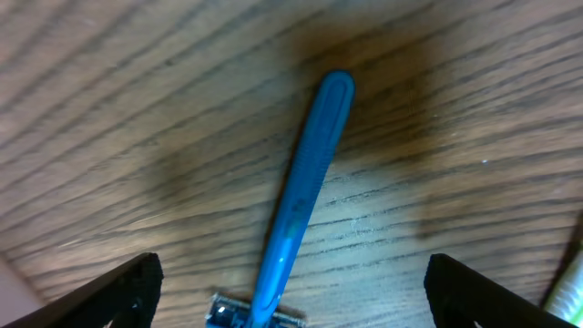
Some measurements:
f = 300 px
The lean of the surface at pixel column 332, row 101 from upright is 82 deg.
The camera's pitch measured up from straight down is 24 deg.
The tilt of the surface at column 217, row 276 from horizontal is 0 deg.
